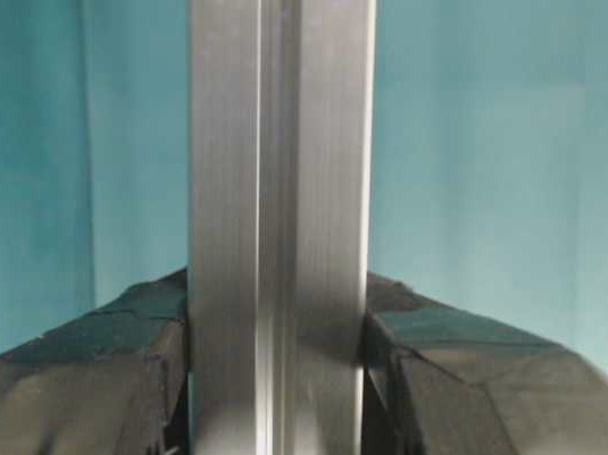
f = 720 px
[request] What depth does the camera see point x=232, y=26 at?
[reply] 110 millimetres.
[request] Not the pixel distance, the real one: how far is point x=377, y=174 from point x=586, y=188?
[reply] 145 millimetres.
[request] Find the depth of point x=377, y=174.
[reply] 511 millimetres.
[request] What depth does the camera see point x=586, y=188 at?
[reply] 509 millimetres.
